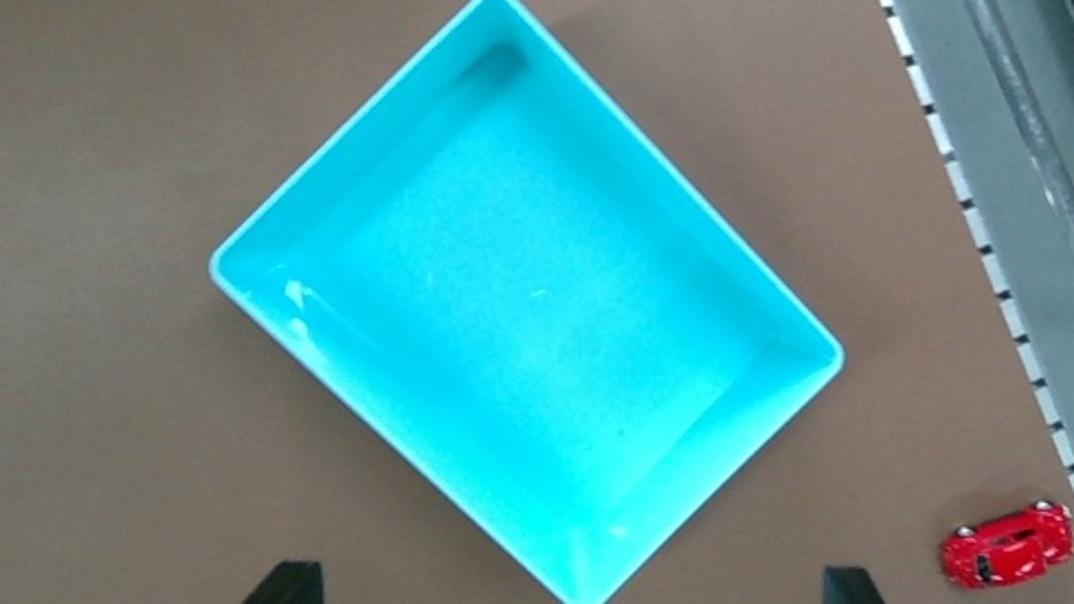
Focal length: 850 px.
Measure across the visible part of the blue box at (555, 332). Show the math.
Real span: about 32.3 cm
Opposite edges: (347, 121), (712, 491)
Span in pixels = sqrt((712 - 347)^2 + (491 - 121)^2) = 520 px
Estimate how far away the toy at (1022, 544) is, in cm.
67.2
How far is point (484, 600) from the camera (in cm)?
63.9
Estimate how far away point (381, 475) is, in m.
0.62
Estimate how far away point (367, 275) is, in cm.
60.2
